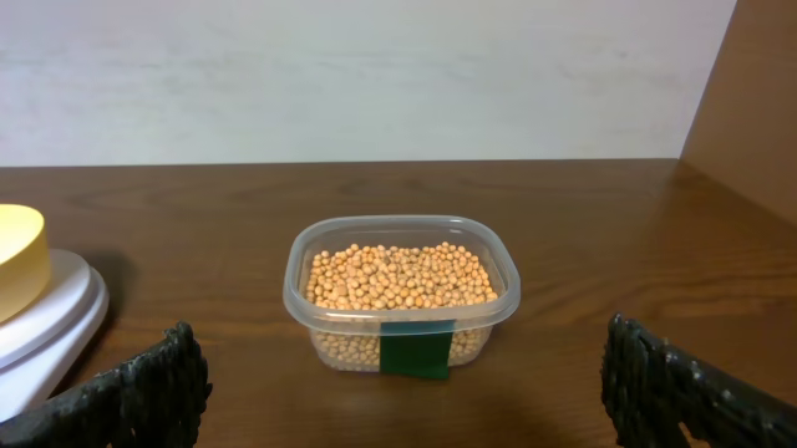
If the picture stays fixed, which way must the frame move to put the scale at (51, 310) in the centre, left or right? Left.
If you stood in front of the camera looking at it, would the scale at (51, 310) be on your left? No.
